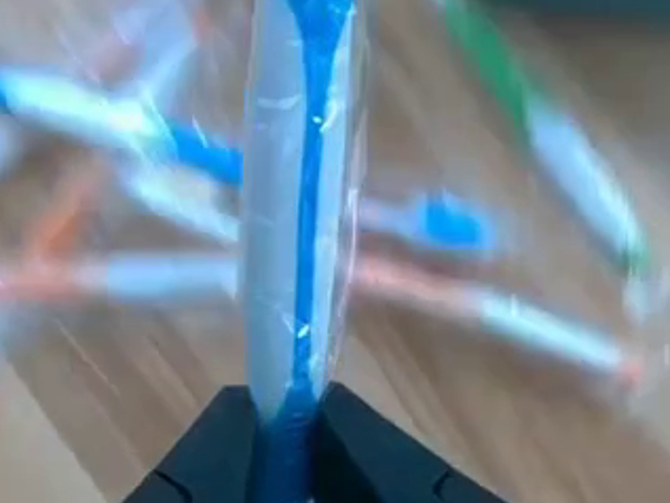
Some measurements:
[request] Depth reading at the point at x=358, y=404? In cm, please.
[reply] 9.6 centimeters
[request] Depth reading at the point at x=453, y=455? In cm, please.
[reply] 24.3 centimeters
[request] Depth reading at the point at x=41, y=265? In cm, please.
[reply] 22.9 centimeters
[request] Depth reading at the point at x=449, y=72? In cm, please.
[reply] 26.7 centimeters
[request] Depth reading at the point at x=178, y=60? In cm, please.
[reply] 25.0 centimeters
[request] Depth reading at the point at x=13, y=261? In cm, please.
[reply] 22.7 centimeters
